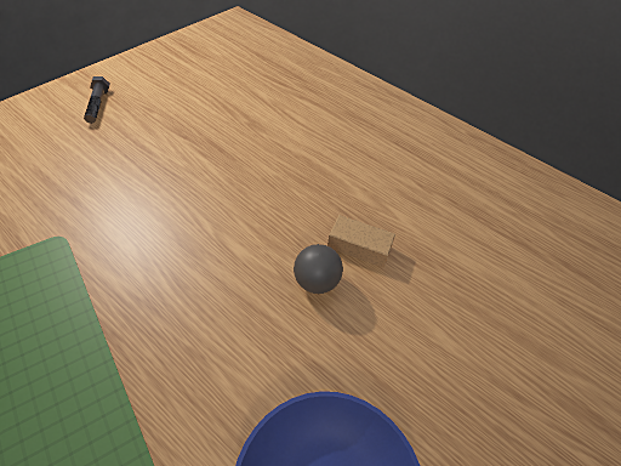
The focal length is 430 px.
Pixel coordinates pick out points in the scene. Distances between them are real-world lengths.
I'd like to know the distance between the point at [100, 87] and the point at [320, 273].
355 mm
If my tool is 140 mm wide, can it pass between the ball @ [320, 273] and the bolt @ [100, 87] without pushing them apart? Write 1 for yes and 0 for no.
1
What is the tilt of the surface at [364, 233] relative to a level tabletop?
0°
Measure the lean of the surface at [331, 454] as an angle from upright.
90°
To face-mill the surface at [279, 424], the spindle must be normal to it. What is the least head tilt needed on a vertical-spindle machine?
54°
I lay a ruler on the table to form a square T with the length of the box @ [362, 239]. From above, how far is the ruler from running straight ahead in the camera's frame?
22°
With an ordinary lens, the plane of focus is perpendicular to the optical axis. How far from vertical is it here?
51°
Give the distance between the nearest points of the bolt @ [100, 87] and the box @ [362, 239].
288 mm
